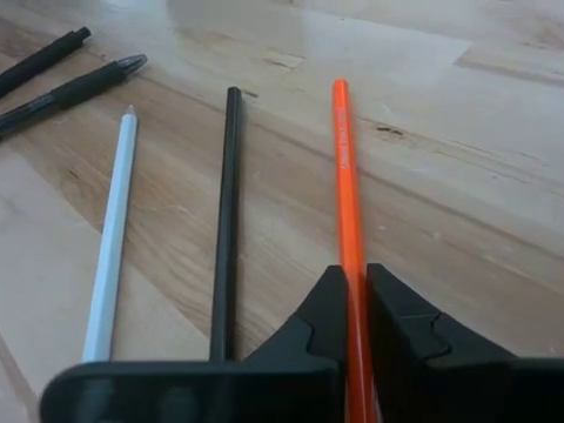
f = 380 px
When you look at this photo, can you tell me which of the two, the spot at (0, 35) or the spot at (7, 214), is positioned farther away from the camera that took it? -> spot at (0, 35)
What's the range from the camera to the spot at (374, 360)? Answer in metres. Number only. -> 0.085
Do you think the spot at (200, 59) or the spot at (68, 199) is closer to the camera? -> spot at (68, 199)
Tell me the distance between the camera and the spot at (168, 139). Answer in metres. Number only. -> 0.184
